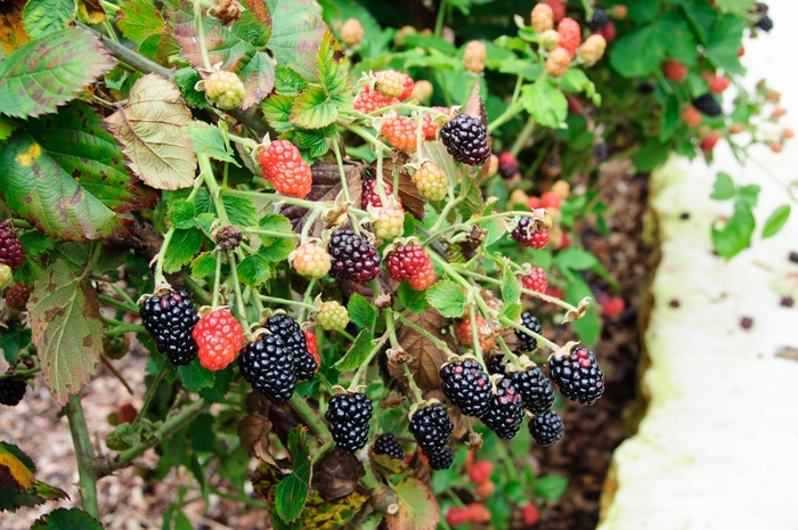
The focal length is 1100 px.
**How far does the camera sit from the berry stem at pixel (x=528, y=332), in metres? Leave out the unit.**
0.375

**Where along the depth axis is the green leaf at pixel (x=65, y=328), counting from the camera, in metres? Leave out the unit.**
0.382

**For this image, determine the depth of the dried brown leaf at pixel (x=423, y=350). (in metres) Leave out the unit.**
0.403

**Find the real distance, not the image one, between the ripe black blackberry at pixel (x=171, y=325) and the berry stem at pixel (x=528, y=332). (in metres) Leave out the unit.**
0.120

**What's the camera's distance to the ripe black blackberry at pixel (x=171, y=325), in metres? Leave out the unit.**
0.356

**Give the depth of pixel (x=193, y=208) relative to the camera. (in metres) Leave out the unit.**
0.363

